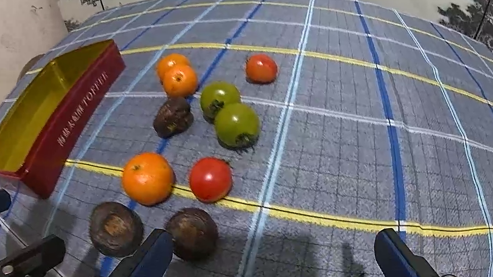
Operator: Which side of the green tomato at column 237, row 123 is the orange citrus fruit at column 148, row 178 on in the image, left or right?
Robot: left
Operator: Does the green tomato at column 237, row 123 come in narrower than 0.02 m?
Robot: no
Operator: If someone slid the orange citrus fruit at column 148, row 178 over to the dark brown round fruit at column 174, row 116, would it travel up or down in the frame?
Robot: up
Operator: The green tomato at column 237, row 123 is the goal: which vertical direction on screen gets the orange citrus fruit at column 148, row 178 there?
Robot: up
